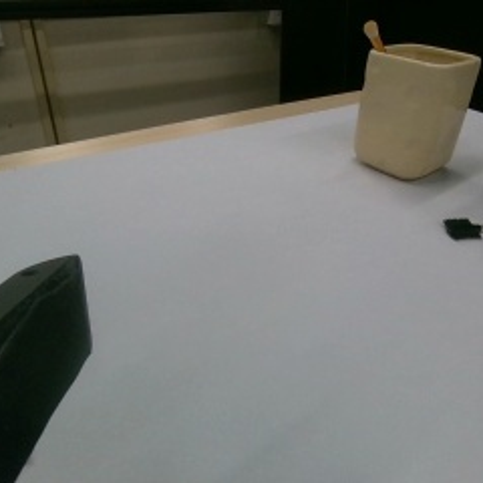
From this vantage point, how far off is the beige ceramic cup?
383 mm
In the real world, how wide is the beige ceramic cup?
97 mm
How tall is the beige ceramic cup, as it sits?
110 mm
